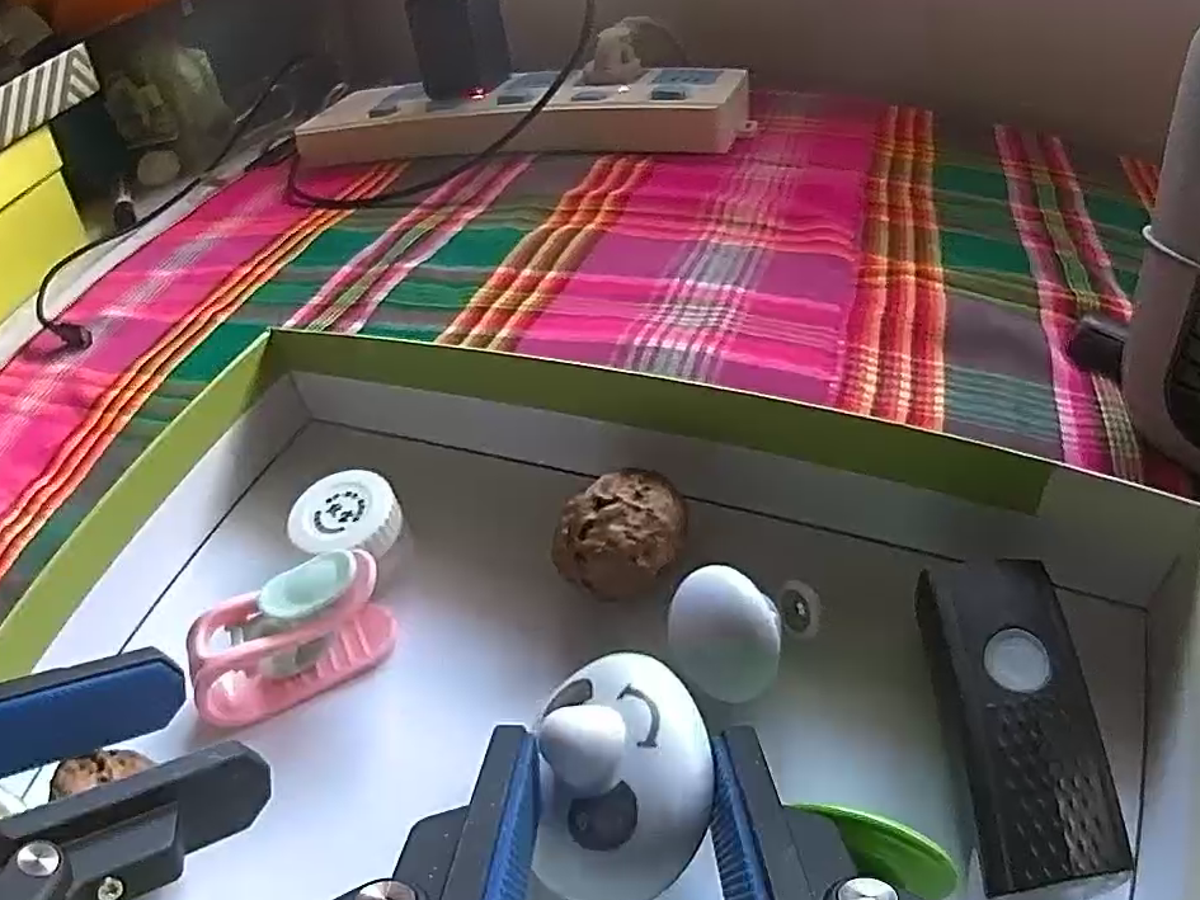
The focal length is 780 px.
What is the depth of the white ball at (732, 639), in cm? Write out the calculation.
Real size: about 2.4 cm
Endpoints: (673, 595), (776, 672)
Size in pixels = sqrt((776 - 673)^2 + (672 - 595)^2) = 129 px
Distance = focal length * real size / size in pixels = 780 * 2.4 / 129 = 14.5 cm
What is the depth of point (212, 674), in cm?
14.5
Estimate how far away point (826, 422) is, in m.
0.155
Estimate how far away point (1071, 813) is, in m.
0.105
